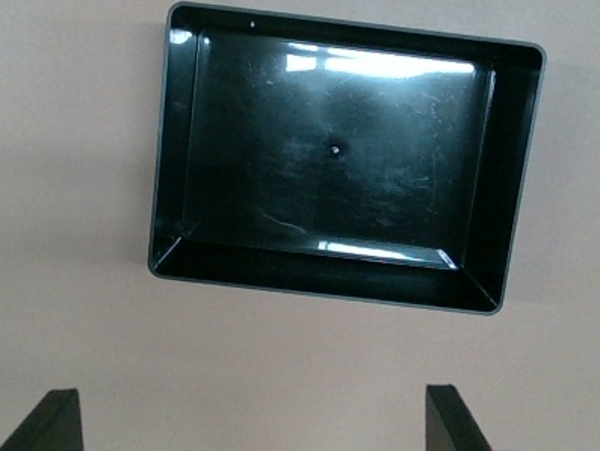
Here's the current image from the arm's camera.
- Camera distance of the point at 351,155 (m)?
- 0.602 metres.
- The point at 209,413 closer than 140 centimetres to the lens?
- Yes.
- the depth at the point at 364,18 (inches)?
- 22.5 inches.
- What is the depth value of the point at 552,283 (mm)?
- 633 millimetres.
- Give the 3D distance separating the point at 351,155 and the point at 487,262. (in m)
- 0.171 metres.
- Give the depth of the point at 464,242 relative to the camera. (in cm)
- 61.9 centimetres.
